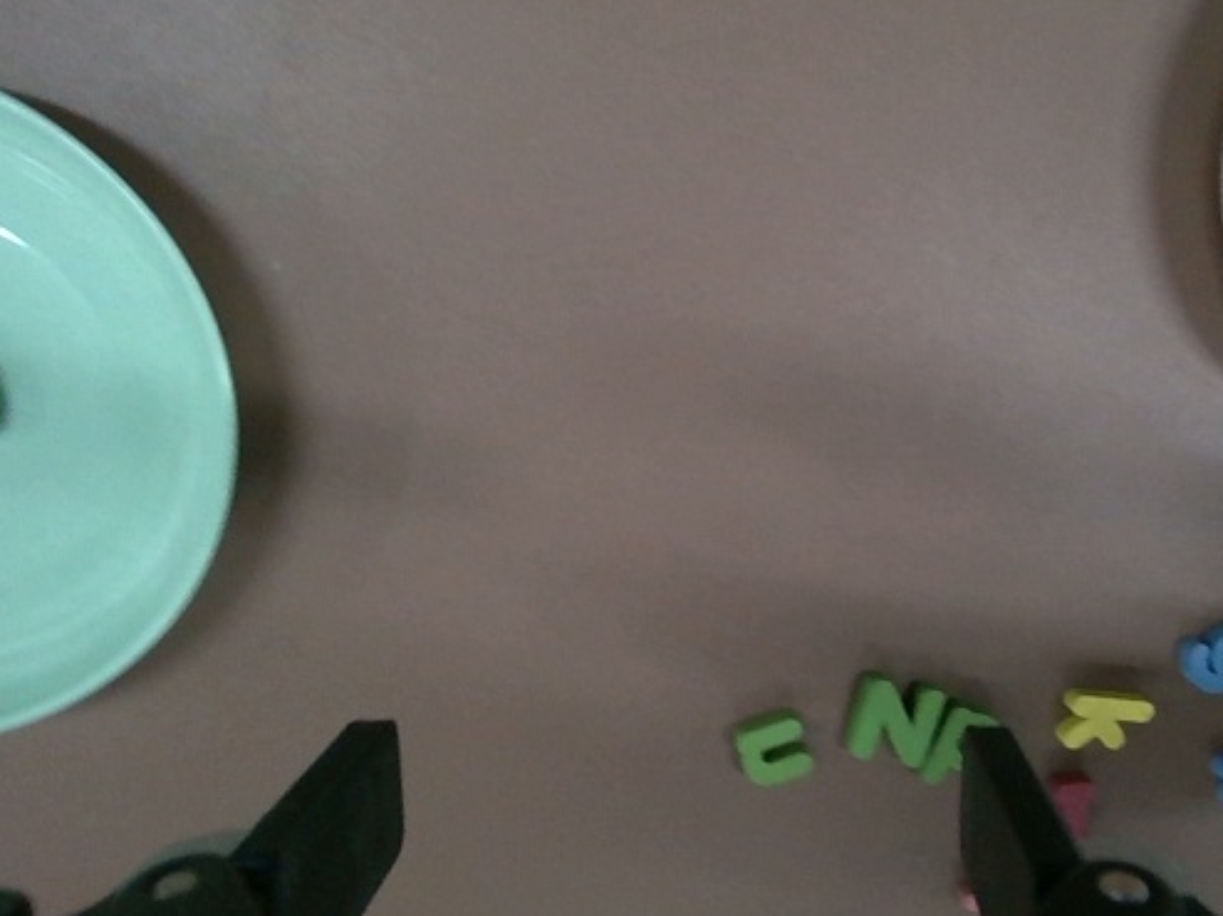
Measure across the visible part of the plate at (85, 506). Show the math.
Actual size ≈ 15.8 cm
Edge pixels: (87, 152), (87, 694)
Size in the image = 694 - 152 = 542 px
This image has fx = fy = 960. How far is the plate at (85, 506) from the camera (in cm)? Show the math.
Depth = focal length * actual size / size in the image = 960 * 15.8 / 542 = 28.0 cm
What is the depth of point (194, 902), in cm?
10.1
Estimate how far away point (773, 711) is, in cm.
35.1
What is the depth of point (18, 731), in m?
0.311
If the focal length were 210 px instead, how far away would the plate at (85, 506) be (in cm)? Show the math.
Depth = focal length * actual size / size in the image = 210 * 15.8 / 542 = 6.1 cm
